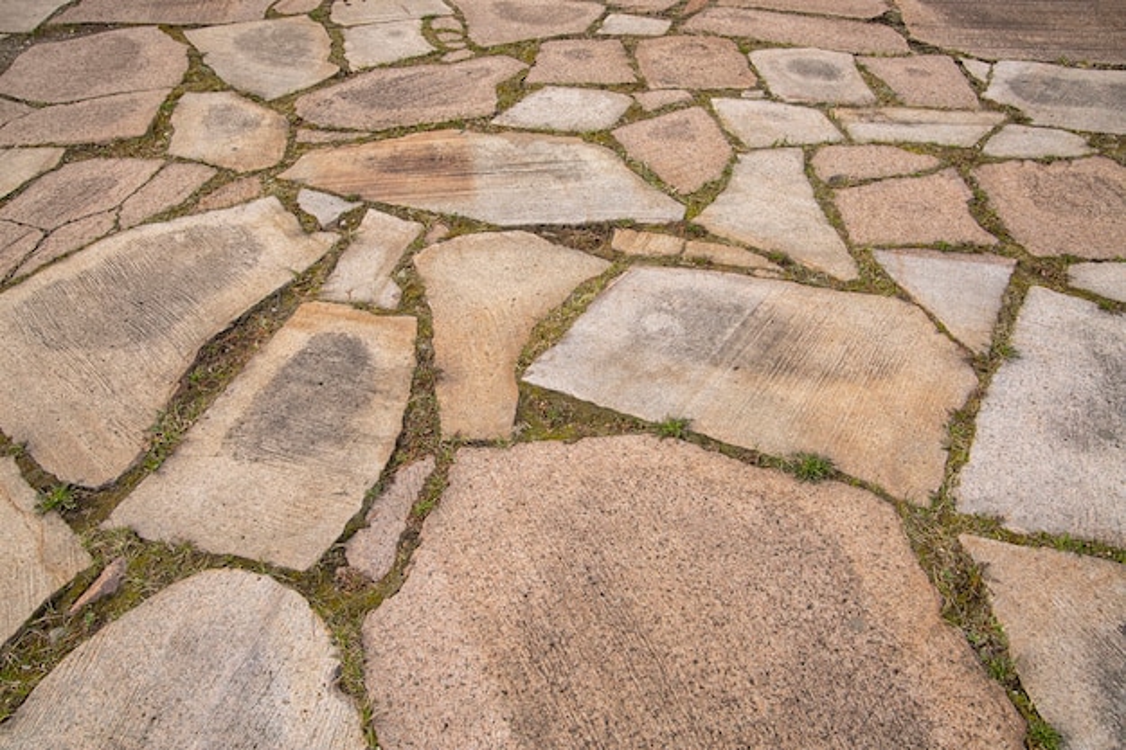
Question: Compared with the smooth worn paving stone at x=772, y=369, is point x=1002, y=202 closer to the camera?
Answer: No

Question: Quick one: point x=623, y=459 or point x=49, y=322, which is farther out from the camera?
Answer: point x=49, y=322

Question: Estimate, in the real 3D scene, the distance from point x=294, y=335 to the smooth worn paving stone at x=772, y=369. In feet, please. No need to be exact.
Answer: 3

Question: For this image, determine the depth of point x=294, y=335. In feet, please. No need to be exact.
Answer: 6

